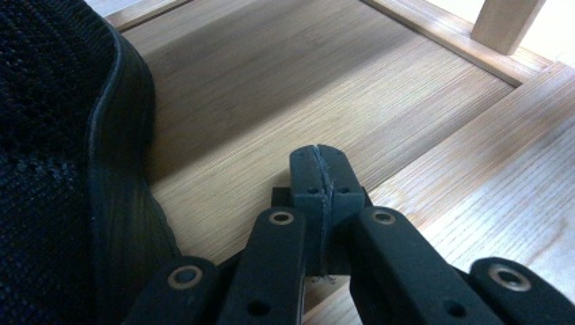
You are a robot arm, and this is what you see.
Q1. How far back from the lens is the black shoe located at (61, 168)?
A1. It's about 7.3 centimetres away.

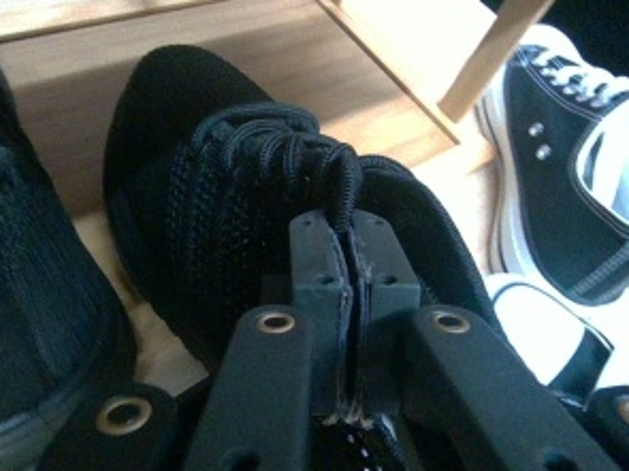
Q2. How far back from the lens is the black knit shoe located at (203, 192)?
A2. It's about 14.6 centimetres away.

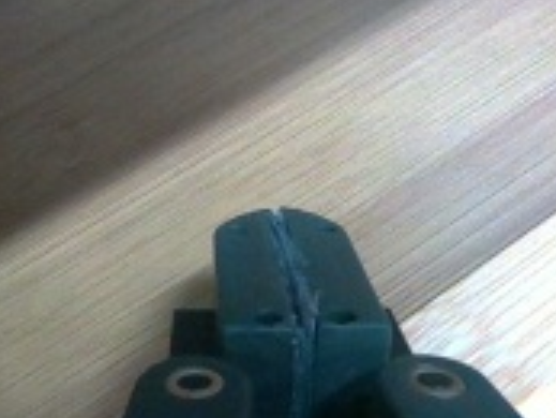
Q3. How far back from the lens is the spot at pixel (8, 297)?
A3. It's about 12.1 centimetres away.

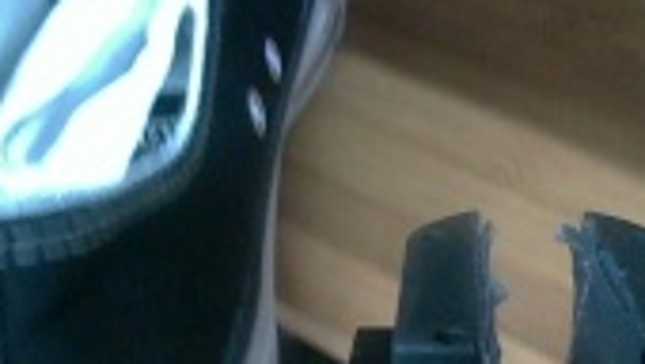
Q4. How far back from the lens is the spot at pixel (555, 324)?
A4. It's about 17.6 centimetres away.

